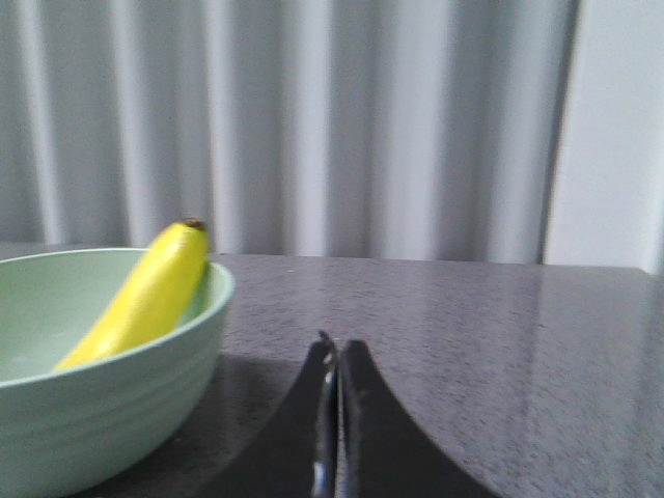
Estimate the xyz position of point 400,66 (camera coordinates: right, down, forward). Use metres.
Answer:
(0.083, -0.219, 0.652)

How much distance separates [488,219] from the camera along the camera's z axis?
2.238 ft

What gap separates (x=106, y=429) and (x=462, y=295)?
0.403m

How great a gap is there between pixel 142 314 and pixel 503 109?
50.8 cm

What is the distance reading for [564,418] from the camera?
33.1 cm

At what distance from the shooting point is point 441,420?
12.99 inches

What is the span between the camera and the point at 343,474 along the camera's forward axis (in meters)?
0.253

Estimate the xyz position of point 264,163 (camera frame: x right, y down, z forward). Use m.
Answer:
(-0.101, -0.105, 0.715)

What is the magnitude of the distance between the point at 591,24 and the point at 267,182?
44.4cm

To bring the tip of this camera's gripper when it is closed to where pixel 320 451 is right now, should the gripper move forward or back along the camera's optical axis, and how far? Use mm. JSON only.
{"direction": "back", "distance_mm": 44}

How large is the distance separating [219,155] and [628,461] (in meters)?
0.573

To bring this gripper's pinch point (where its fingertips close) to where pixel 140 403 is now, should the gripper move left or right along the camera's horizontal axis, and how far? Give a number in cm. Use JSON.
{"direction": "left", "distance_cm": 8.7}

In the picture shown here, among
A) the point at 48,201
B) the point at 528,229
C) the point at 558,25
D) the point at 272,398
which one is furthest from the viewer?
the point at 48,201

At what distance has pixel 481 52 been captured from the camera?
629 mm

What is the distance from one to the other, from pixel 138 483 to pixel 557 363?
0.309 meters

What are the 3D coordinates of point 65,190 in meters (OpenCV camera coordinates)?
(-0.397, -0.070, 0.753)

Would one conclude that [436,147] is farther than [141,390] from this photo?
Yes

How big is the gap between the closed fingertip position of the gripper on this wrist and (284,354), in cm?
31.1

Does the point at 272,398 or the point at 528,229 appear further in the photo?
the point at 528,229

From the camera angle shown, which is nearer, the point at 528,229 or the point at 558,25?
the point at 558,25

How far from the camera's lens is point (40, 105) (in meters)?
0.711

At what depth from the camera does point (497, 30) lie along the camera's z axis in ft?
2.043

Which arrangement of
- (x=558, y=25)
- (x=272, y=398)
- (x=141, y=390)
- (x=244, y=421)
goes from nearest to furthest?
(x=141, y=390) < (x=244, y=421) < (x=272, y=398) < (x=558, y=25)

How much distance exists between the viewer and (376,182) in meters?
0.703

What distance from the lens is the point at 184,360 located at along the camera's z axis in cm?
24.0

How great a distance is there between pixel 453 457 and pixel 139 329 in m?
0.201

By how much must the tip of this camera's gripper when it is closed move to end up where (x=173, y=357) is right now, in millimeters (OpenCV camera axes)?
(-75, 23, 116)
